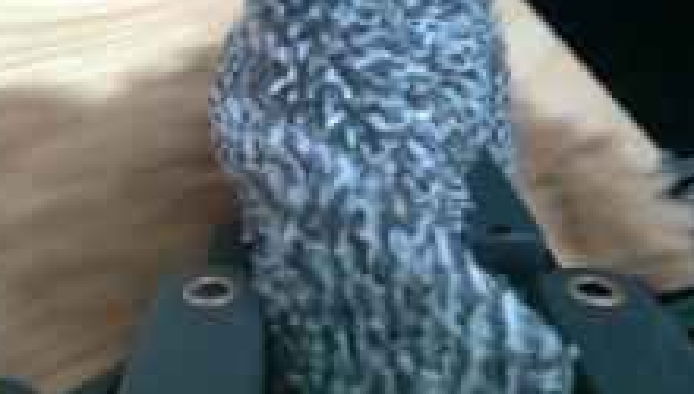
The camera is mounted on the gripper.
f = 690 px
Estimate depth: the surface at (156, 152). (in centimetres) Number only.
23.5
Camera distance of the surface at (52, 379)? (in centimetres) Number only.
18.0
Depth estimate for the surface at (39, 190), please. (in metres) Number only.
0.204
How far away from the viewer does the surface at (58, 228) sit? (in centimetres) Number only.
20.1
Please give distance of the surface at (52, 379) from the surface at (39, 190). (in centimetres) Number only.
5.8
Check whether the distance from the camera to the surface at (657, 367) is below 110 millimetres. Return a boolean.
true
